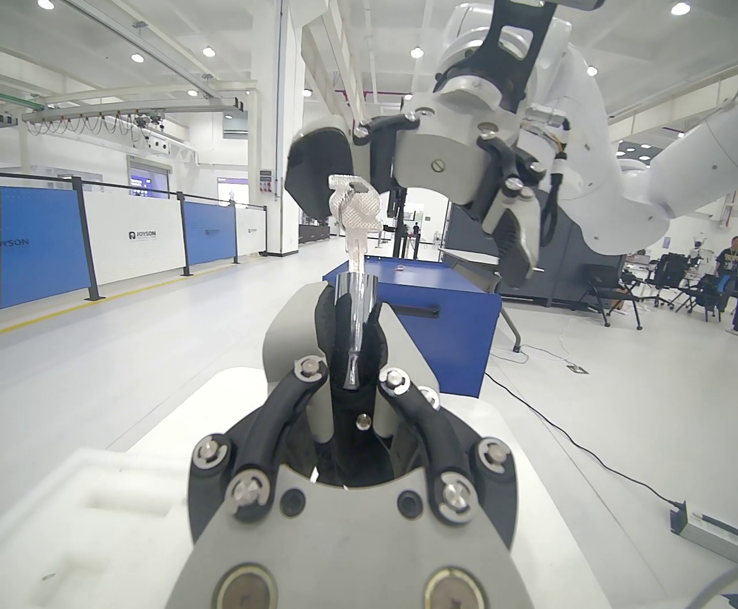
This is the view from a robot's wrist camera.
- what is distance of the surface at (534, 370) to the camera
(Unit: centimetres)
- 208.8 centimetres
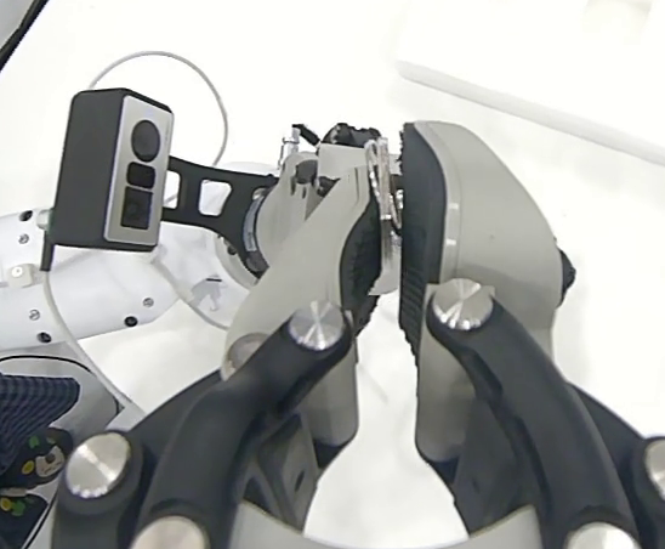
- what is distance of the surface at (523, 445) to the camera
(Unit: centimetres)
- 7.2 centimetres
